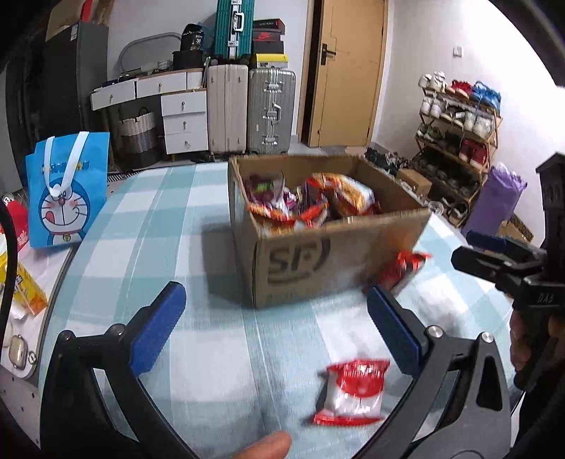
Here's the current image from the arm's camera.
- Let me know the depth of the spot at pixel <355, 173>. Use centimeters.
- I'd say 39.4 cm.
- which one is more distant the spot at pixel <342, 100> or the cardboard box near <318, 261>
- The spot at pixel <342, 100>, by depth.
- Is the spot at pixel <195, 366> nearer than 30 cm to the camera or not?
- Yes
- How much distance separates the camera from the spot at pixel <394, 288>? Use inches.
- Somewhere near 10.2 in.
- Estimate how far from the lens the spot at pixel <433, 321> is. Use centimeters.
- Roughly 22.5 cm from the viewpoint.
